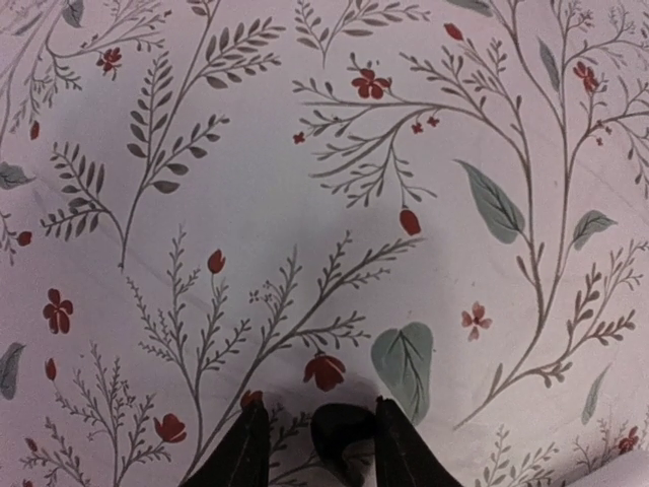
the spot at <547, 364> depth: 9.6 cm.
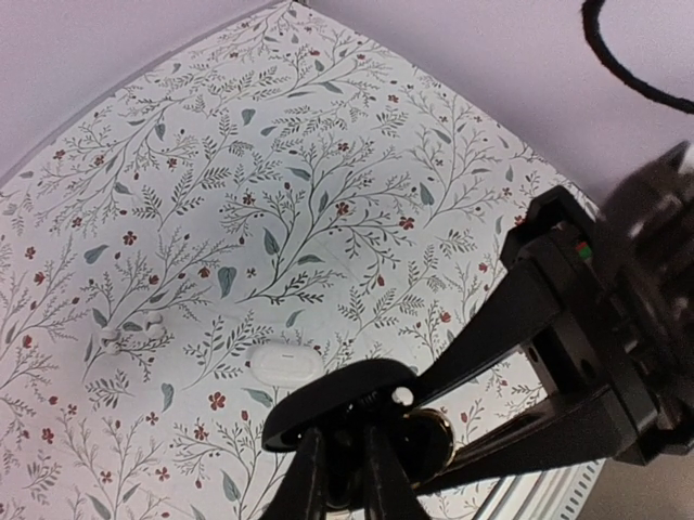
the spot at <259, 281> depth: 36.7 cm.
